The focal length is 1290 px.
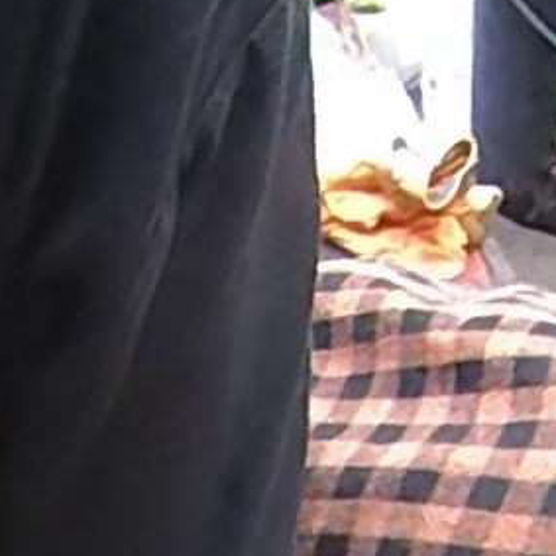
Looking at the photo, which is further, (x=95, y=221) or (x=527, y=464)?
(x=527, y=464)

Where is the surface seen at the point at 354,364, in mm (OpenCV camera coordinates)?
(20, 22, 328)

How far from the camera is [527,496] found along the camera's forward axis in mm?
263

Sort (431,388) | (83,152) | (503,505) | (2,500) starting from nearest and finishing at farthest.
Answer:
(83,152)
(2,500)
(503,505)
(431,388)

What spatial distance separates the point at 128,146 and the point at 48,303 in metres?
0.03

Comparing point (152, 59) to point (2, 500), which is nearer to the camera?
point (152, 59)

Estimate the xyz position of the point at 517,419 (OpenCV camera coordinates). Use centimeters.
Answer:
(5.3, 3.1, 28.2)

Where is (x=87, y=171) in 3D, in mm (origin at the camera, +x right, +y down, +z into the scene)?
(-27, -15, 183)

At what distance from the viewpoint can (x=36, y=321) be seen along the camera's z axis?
0.623 ft

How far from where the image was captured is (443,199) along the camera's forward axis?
741 millimetres

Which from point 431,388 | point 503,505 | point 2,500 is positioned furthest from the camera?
point 431,388

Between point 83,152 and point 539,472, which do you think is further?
point 539,472

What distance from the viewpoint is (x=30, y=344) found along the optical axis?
0.19 metres

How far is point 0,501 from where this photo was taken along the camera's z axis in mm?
204

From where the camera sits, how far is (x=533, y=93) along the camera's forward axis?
1303mm

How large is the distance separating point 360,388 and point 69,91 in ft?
0.53

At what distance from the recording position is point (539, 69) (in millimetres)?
1289

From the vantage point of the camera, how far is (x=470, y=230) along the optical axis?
78.1cm

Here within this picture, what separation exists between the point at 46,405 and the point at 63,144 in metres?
0.04

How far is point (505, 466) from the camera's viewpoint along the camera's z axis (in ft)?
0.89

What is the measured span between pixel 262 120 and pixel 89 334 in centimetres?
5.2

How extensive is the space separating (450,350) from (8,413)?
5.35 inches

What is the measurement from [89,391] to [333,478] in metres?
0.11
